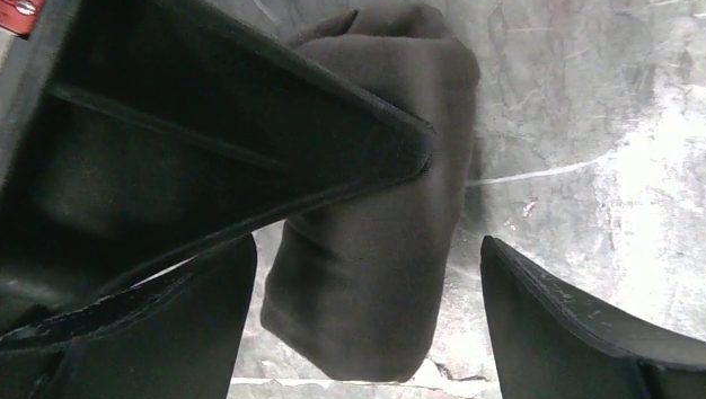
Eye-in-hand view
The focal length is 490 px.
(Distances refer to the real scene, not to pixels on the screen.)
- What is the direct line distance between the spot at pixel (x=384, y=293) and the spot at pixel (x=309, y=391)? Roughly is fine.
- 9cm
- depth check: the spot at pixel (x=50, y=222) vs the spot at pixel (x=384, y=293), which is farther
- the spot at pixel (x=384, y=293)
- Give me the depth of the spot at pixel (x=309, y=391). Roughly is fine.
- 20cm
- Is the separation between the spot at pixel (x=538, y=209) and the camera under 10cm?
- no
- What distance is the spot at pixel (x=73, y=123) from the camera at? Roughly is fine.
- 9cm
